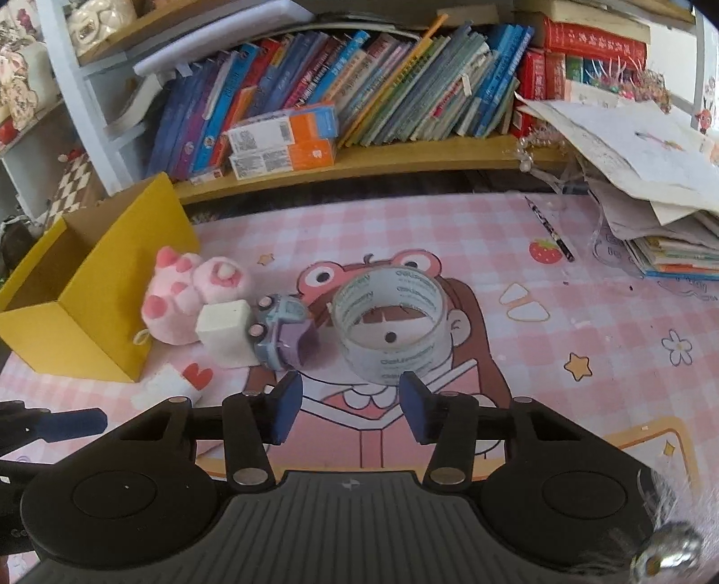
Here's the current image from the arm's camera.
Quick check: how far is the surface at (220, 284) from the surface at (516, 110)? A rough figure will do. Write numbers in words. Forty-seven centimetres.
Can you tell how far the surface at (220, 284) is from the camera? A rough figure will do. Write numbers in words. Twenty-seven centimetres.
Which one is more in the foreground, the surface at (542, 364) or the surface at (384, 56)? The surface at (542, 364).
How much extra distance from the camera does the surface at (297, 246) have compared with the surface at (213, 259)? A rough figure will do. Write numbers in words. Nine centimetres.
what is distance of the surface at (516, 110) to the camera
A rough figure will do. Write numbers in words. Forty centimetres.
The surface at (437, 182) is how far from the camera? A rough figure will do. Write numbers in words. Fifty-five centimetres.
distance the surface at (384, 56) and the surface at (213, 259)
A rough figure will do. Write numbers in words. Thirty-five centimetres.
I'm wondering how far the surface at (542, 364) is from the surface at (297, 246). A rough figure will do. Write numbers in words. Twenty-eight centimetres.
